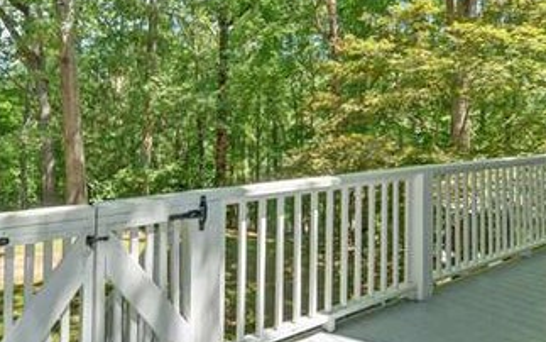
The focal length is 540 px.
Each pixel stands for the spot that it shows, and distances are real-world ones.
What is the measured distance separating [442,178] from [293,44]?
833 centimetres

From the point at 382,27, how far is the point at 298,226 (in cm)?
453

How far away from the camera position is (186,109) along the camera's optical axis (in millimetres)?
10762

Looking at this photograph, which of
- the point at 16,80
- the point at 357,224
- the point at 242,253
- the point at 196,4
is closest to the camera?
the point at 242,253

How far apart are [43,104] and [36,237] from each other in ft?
32.5

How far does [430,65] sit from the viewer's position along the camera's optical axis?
17.6ft

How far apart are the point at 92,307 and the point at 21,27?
8324 millimetres

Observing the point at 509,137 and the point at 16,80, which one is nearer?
the point at 509,137

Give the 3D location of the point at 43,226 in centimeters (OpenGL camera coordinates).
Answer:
(-82, -20, -193)

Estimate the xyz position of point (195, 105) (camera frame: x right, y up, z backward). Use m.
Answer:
(-1.51, 1.24, -10.58)

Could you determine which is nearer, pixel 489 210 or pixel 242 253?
pixel 242 253

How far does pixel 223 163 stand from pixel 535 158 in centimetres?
784

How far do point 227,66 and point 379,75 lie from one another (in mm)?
5483

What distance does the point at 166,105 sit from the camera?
10690mm

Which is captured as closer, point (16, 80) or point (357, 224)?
point (357, 224)

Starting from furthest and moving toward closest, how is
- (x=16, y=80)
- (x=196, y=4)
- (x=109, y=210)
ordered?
(x=16, y=80)
(x=196, y=4)
(x=109, y=210)

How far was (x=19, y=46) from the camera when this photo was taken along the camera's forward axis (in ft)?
29.4

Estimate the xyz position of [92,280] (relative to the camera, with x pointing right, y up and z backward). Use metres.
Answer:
(-0.70, -0.42, -2.07)

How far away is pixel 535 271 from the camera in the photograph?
4421 mm

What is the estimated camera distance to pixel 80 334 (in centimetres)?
212

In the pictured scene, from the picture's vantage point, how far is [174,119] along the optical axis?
38.2ft

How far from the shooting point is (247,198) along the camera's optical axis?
8.79 ft

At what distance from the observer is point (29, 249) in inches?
75.3
